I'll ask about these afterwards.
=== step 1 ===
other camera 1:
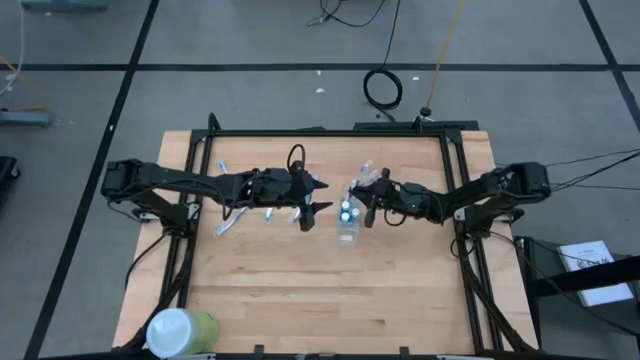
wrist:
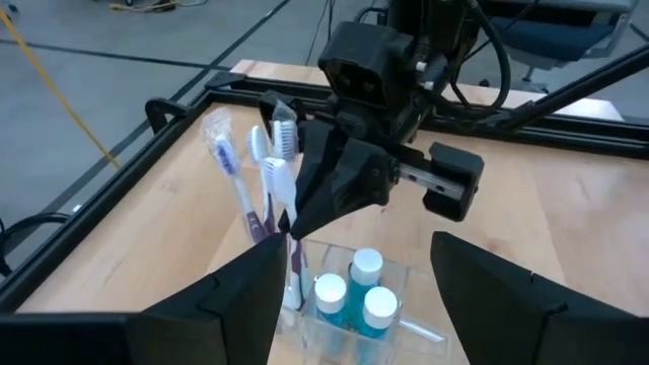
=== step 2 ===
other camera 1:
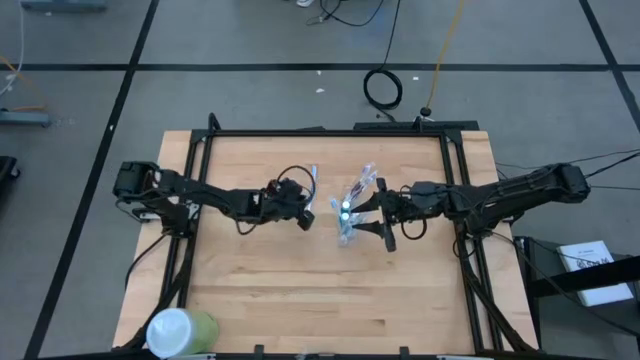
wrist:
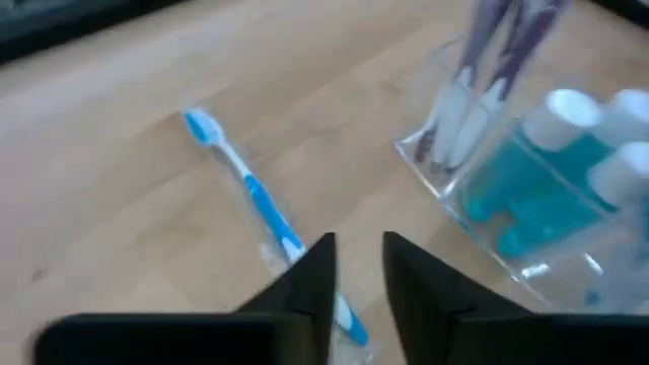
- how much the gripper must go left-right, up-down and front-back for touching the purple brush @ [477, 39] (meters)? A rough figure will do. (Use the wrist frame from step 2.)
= right: 0.08 / up: 0.07 / forward: 0.11
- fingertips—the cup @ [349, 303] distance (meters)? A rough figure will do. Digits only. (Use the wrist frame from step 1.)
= 0.16
